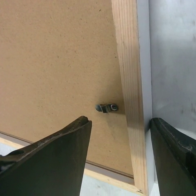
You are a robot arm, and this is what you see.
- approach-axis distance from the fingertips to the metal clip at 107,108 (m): 0.014
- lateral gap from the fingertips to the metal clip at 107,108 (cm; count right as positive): -1.1
